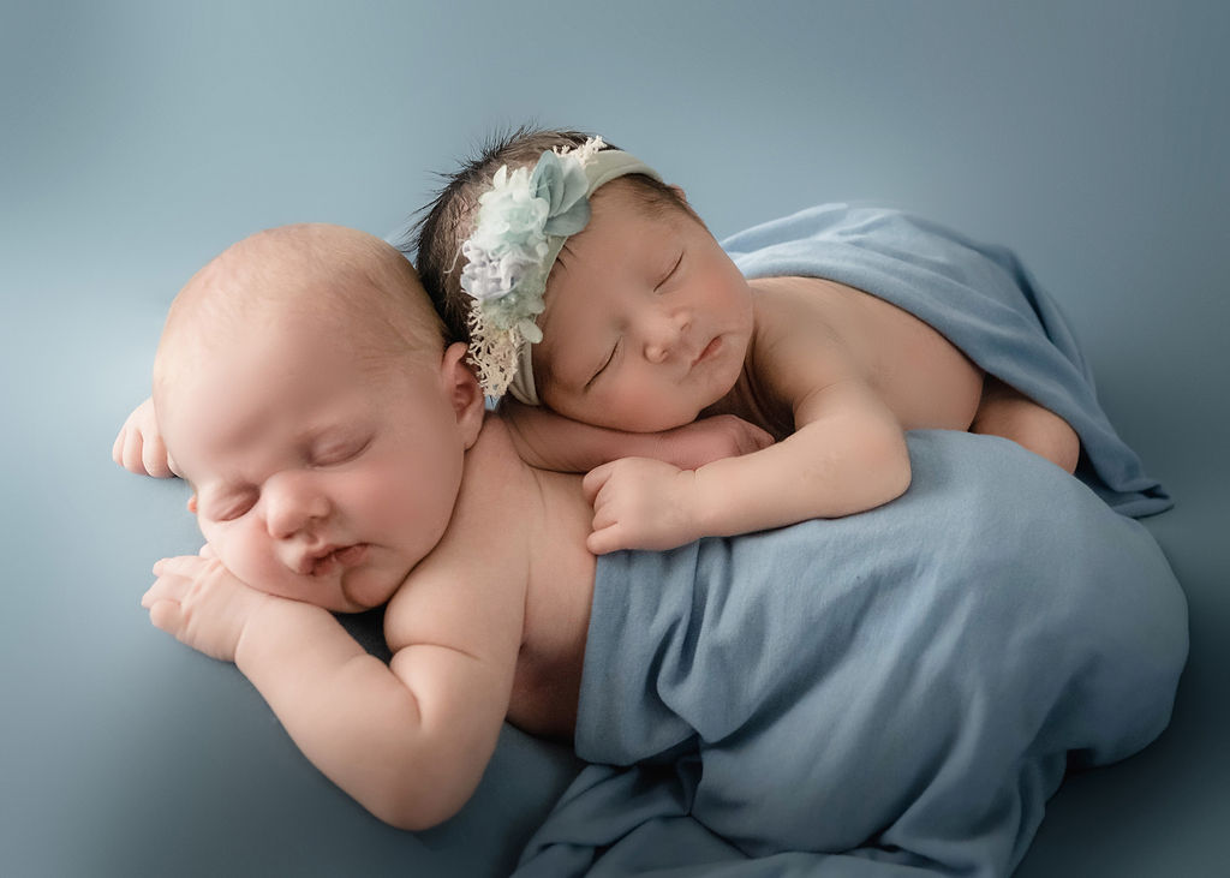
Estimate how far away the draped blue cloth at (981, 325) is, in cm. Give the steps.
Opposite edges: (735, 235), (1170, 509)
Real size: about 20.7 cm
Size in pixels = sqrt((1170 - 735)^2 + (509 - 235)^2) = 514 px
Focal length: about 1860 px
Distance from the camera = focal length * real size / size in pixels = 1860 * 20.7 / 514 = 74.9 cm
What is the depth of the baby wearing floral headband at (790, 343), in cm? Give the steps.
Opposite edges: (492, 146), (1075, 473)
Real size: about 22.4 cm
Size in pixels = sqrt((1075 - 492)^2 + (473 - 146)^2) = 668 px
Distance from the camera = focal length * real size / size in pixels = 1860 * 22.4 / 668 = 62.4 cm
